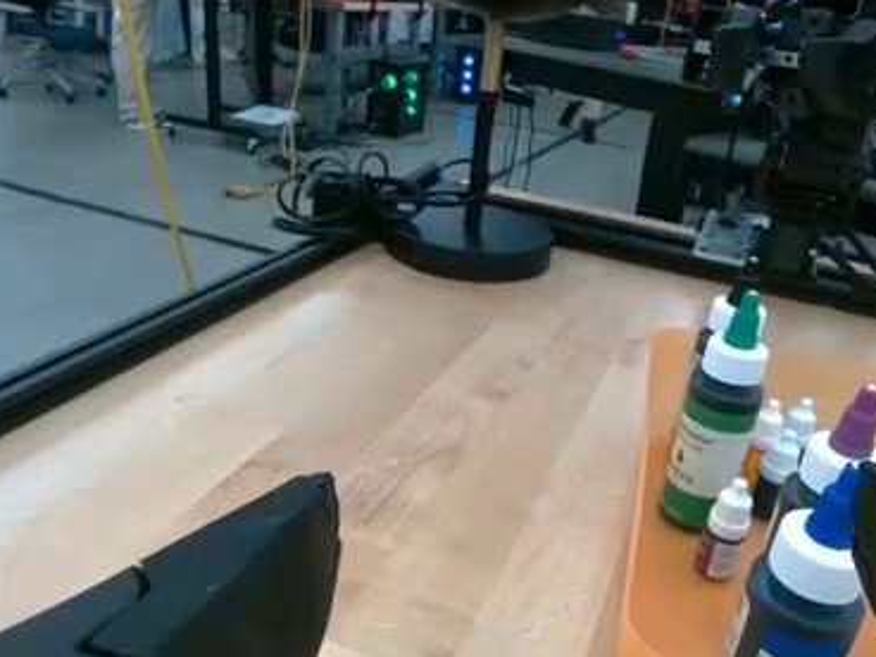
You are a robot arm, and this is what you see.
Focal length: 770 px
What is the separation between the fingertips and the blue bottle at (801,615)?
A. 0.24m B. 0.15m
B
What's the sideways correction so the jaws line up with the white cap at (810,567)?
A. left by 0.07m B. right by 0.07m
B
how far forward must the claw go to be level with the white cap at (810,567)
A. 0.20m B. 0.13m C. 0.29m D. 0.09m
D
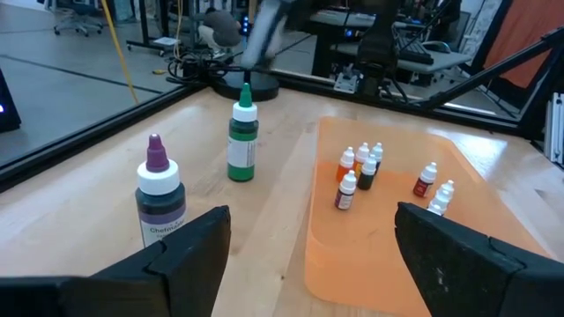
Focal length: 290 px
What is the separation between the fingertips and the green bottle at (243,123)?
A. 0.23m B. 0.49m
A
What's the sideways correction so the jaws line up with the orange tray at (357,273)?
A. left by 0.04m B. right by 0.04m
B
how far forward must the claw go to be level with the purple bottle at (159,193)
A. 0.09m B. 0.15m
A
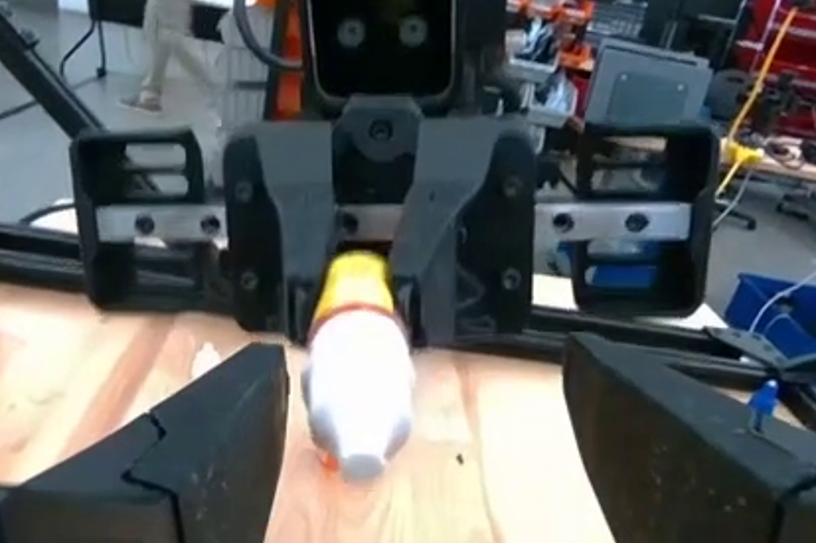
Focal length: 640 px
What is the separation between the fingertips and the small bottle at (360,374)?
A. 0.06m B. 0.03m C. 0.11m D. 0.22m
B
